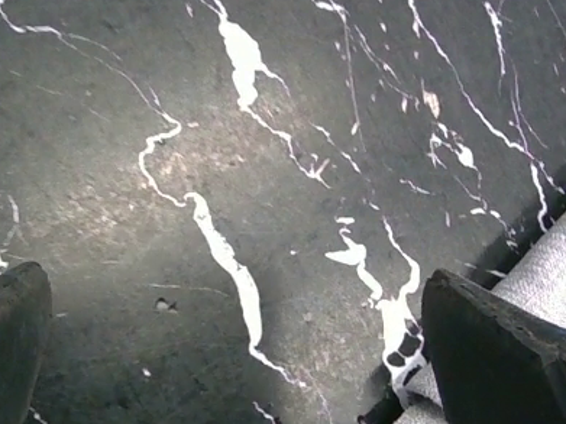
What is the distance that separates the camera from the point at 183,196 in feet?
0.600

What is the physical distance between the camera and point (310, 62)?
204mm

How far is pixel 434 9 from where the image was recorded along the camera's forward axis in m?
0.225

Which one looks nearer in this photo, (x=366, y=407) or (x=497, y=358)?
(x=497, y=358)

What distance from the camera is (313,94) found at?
203 millimetres

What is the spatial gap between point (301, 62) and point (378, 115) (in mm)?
31

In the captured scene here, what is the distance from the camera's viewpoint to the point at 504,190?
0.225 m

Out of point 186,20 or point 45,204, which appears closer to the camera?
point 45,204

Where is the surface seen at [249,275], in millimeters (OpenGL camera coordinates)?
(-10, -19, -187)

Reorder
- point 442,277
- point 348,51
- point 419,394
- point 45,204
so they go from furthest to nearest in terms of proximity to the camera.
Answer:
point 348,51 → point 419,394 → point 45,204 → point 442,277

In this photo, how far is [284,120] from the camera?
19.8cm

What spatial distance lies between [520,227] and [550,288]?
33mm

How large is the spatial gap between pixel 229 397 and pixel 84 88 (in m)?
0.098

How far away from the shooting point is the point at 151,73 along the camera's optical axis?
18.5 centimetres

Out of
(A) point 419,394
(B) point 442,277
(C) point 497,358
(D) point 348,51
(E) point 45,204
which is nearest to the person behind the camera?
(C) point 497,358

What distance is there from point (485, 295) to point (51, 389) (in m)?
0.112

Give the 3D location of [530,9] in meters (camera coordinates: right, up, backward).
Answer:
(0.093, 0.077, -0.241)

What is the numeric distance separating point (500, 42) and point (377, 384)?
0.431ft

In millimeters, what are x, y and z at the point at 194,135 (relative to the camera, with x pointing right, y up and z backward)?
(-27, 23, -187)

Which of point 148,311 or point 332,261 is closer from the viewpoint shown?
point 148,311

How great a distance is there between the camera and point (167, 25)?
189mm

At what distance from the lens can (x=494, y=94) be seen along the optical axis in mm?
229

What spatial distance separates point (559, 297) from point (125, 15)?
158mm
